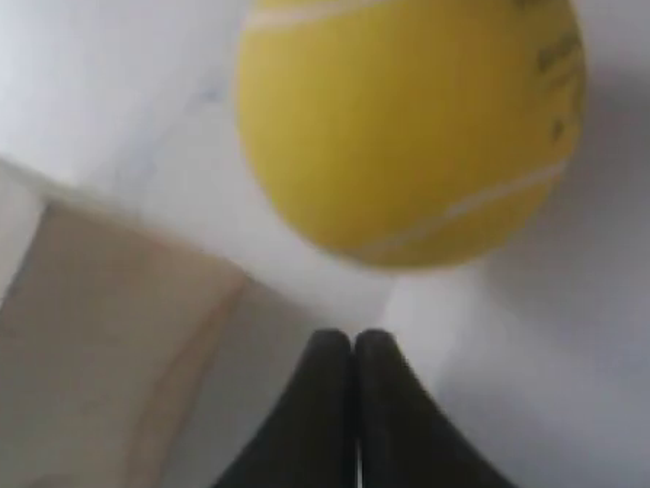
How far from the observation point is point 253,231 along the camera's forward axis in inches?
6.54

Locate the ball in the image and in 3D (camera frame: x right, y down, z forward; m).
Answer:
[410, 80], at (0.011, -0.020, 0.092)

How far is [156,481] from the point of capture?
0.521 ft

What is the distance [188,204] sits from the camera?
0.17 metres

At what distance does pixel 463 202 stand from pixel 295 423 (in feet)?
0.12

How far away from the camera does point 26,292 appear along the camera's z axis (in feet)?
0.37

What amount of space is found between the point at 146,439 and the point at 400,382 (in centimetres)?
7.1

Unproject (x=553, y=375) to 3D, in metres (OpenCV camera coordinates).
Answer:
(0.043, 0.025, 0.138)

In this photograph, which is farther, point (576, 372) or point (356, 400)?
point (576, 372)

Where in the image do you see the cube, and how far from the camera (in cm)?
(35, 368), 11.9 cm

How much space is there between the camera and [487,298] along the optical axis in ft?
0.48

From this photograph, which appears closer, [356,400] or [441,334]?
[356,400]

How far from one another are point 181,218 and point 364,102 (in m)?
0.09

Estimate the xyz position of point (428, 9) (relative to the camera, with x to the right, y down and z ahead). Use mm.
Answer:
(13, -29, 91)

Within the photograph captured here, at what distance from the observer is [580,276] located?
0.14m

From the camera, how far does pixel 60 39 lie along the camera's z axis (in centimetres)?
20.6

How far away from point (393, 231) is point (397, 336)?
5.3cm

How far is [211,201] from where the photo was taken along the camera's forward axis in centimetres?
17.2
